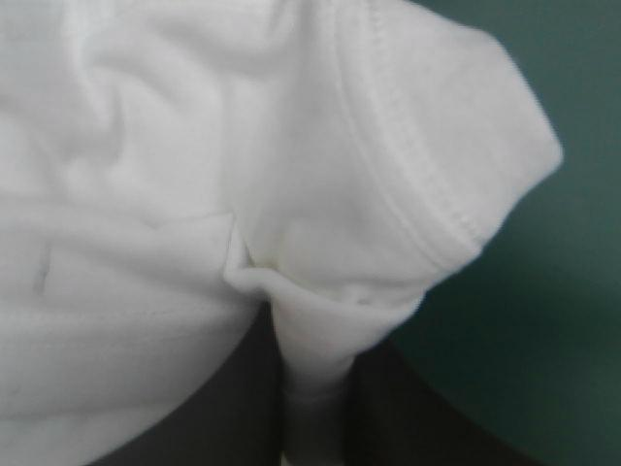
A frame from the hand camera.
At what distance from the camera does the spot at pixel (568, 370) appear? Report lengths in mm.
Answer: 114 millimeters.
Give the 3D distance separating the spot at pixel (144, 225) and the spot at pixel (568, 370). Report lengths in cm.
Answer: 11.1 centimeters.
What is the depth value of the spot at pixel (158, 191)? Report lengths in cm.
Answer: 12.9 centimeters.
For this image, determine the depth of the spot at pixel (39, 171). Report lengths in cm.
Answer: 13.5 centimeters.
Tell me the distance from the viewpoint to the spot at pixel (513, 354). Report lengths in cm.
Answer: 11.6 centimeters.
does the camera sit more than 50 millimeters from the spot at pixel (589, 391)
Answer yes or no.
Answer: Yes.
